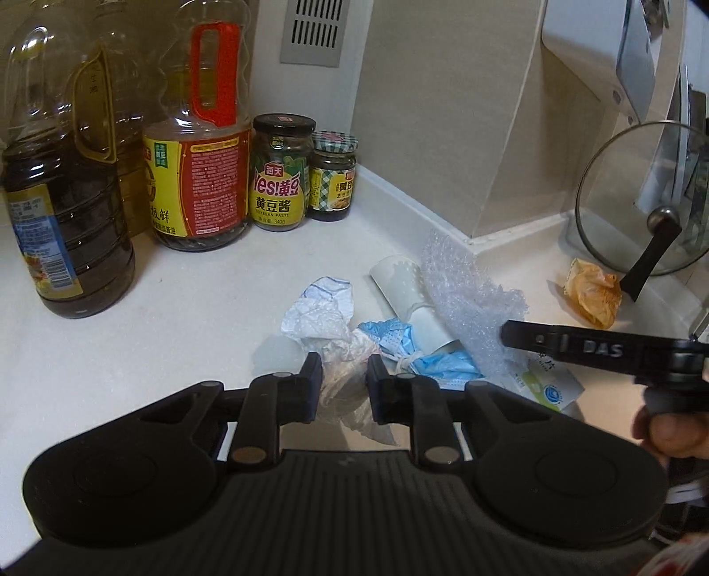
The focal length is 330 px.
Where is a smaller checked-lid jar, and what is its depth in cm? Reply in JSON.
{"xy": [333, 175], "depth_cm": 36.8}
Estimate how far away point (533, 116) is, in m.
0.246
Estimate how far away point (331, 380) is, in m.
0.147
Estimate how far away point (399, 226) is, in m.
0.373
